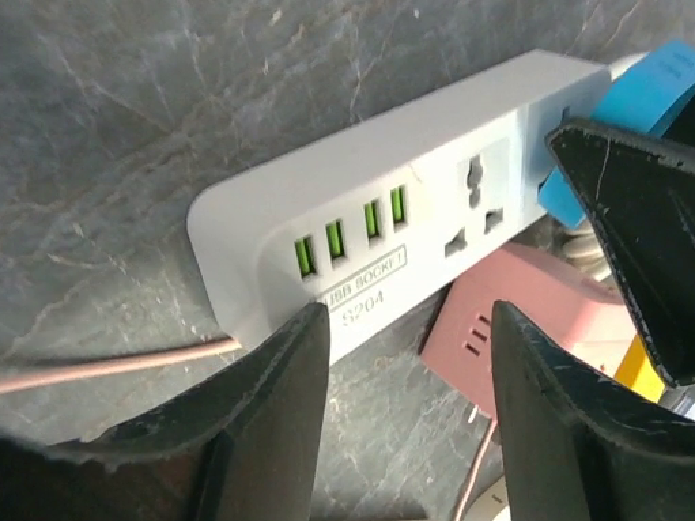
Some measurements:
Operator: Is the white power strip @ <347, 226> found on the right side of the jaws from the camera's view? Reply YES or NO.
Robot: NO
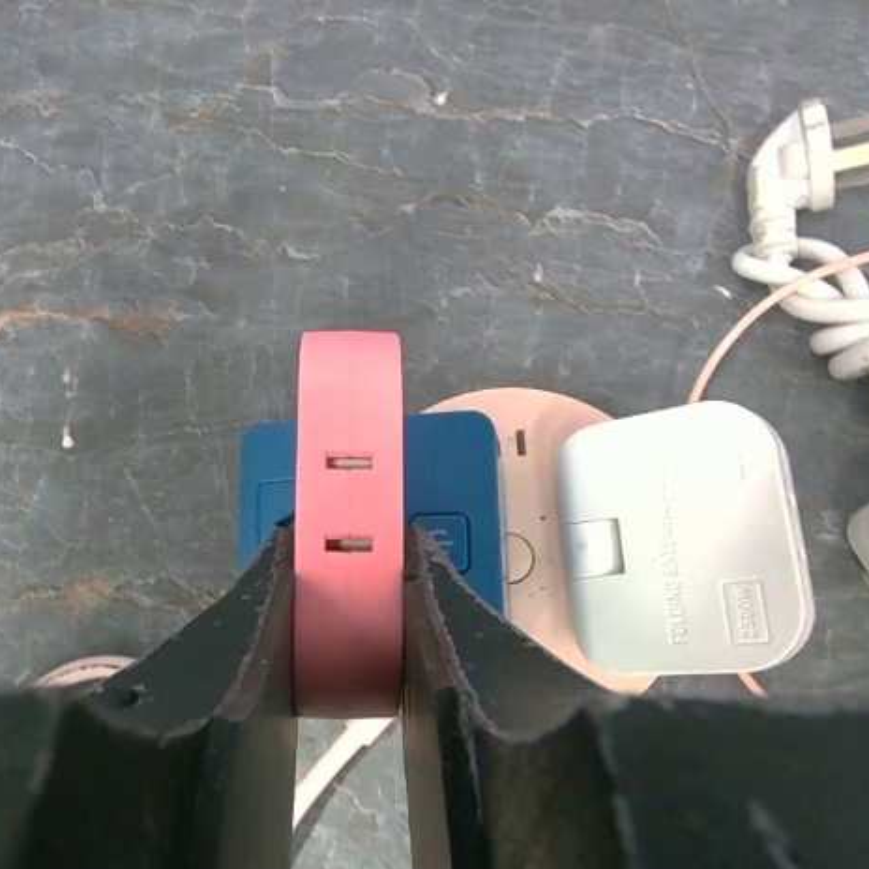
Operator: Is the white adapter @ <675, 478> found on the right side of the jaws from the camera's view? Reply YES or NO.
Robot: YES
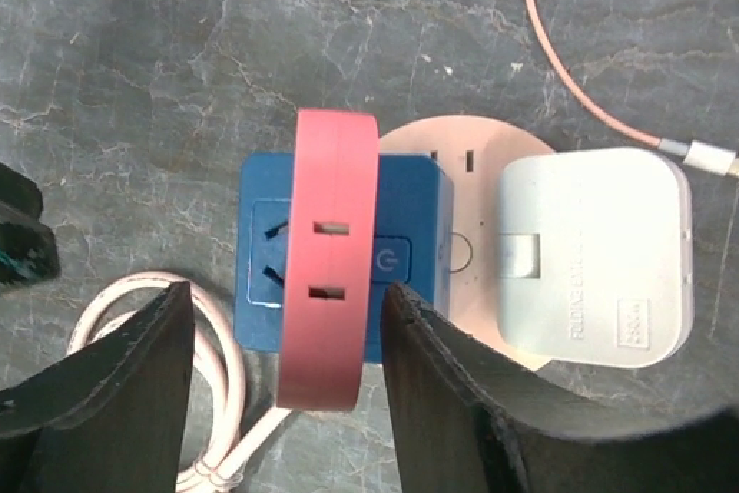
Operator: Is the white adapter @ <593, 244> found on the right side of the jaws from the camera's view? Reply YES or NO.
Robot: YES
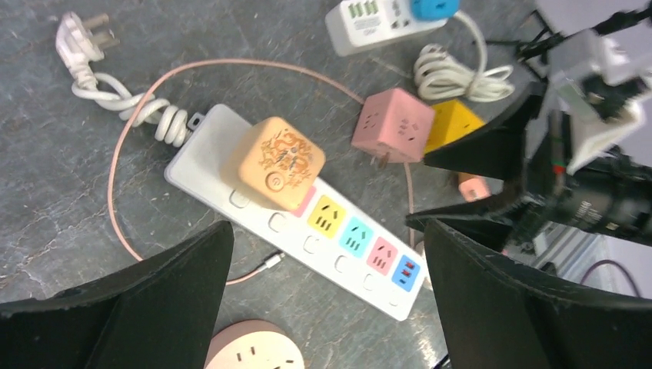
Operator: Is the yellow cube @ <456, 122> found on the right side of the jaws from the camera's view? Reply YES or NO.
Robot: YES
